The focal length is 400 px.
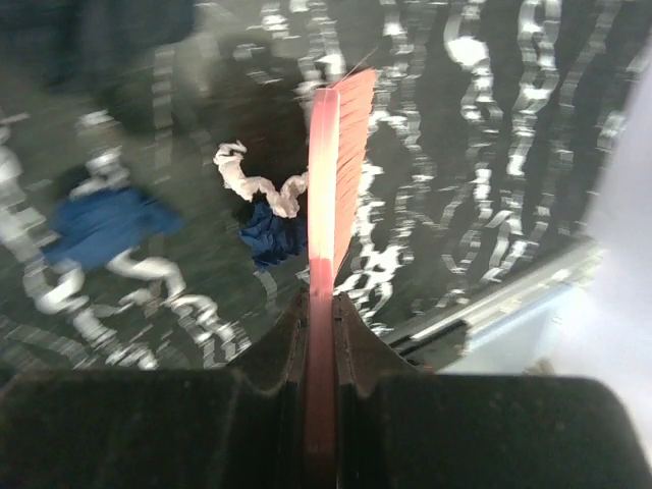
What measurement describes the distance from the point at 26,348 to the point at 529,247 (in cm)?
41.5

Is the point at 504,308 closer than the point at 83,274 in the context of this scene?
No

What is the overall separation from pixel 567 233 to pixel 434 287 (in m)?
0.174

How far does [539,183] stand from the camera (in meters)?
0.342

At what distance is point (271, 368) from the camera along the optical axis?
0.256 feet

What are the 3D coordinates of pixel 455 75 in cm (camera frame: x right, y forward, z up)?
(7.8, 23.8, 10.3)

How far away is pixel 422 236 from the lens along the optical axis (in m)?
0.315

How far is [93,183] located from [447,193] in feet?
0.749

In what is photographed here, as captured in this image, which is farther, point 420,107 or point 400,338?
point 400,338

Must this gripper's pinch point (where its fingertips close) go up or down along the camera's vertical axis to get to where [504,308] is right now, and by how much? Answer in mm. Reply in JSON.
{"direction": "down", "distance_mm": 48}

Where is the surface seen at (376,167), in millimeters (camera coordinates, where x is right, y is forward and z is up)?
(32, 253, 51)

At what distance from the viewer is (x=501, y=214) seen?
344 mm

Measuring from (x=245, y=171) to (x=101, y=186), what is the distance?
0.069m

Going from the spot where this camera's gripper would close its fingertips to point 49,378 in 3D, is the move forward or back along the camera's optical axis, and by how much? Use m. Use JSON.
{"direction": "back", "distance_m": 0.115}

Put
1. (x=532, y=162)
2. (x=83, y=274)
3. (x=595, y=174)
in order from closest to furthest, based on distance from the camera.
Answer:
(x=83, y=274) < (x=532, y=162) < (x=595, y=174)

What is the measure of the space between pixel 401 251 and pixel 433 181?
0.060 metres

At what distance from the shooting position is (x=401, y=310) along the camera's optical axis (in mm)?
364

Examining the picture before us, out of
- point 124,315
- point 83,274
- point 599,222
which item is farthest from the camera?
point 599,222

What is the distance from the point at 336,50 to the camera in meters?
0.198

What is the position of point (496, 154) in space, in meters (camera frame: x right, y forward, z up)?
(0.126, 0.295, 0.070)

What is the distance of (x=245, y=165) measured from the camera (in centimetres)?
21.2

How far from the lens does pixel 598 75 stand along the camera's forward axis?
293 mm

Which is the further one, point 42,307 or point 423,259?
point 423,259

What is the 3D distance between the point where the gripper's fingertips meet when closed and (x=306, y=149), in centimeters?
10.6

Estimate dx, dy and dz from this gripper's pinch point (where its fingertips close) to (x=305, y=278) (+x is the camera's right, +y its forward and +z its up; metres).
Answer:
(-0.014, 0.134, -0.001)

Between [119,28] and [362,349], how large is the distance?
0.155 m

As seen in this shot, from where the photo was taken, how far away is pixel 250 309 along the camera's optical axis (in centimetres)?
27.8
